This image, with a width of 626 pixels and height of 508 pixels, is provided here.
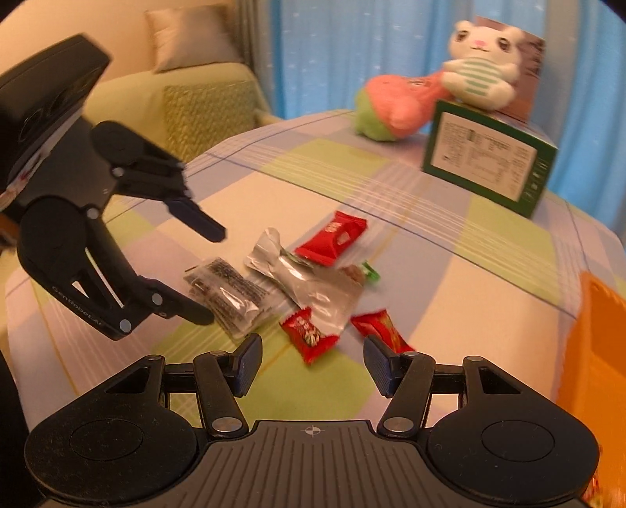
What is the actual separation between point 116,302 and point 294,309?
0.14 meters

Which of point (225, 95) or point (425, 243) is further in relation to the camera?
point (225, 95)

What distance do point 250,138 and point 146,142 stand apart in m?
0.37

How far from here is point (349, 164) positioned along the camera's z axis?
0.44 metres

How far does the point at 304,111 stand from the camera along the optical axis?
47.38 inches

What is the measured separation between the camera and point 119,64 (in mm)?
859

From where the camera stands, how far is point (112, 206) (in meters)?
0.35

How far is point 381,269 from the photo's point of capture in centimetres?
27.7

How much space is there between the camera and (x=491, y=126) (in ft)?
1.09

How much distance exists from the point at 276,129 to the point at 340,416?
545 mm

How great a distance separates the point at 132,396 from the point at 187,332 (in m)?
0.17

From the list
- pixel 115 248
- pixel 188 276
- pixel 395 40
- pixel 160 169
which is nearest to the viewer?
pixel 115 248

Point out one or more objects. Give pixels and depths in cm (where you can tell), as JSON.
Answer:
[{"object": "green box", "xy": [489, 164], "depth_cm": 36.6}, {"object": "orange tray", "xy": [595, 352]}, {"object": "white plush cat", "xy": [481, 63], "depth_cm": 30.8}, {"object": "silver wrapper", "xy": [309, 281], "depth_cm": 23.3}, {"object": "large red packet", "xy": [333, 238], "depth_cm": 26.7}, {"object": "pink-green plush", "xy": [391, 110], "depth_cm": 45.3}]

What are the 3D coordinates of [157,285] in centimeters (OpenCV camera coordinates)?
(-9.1, 0.9, 15.6)

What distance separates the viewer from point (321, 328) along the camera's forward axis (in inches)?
8.41

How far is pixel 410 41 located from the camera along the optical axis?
2.033 ft

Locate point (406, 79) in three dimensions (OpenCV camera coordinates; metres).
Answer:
(0.191, -0.385, 0.477)

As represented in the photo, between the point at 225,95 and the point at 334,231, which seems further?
the point at 225,95
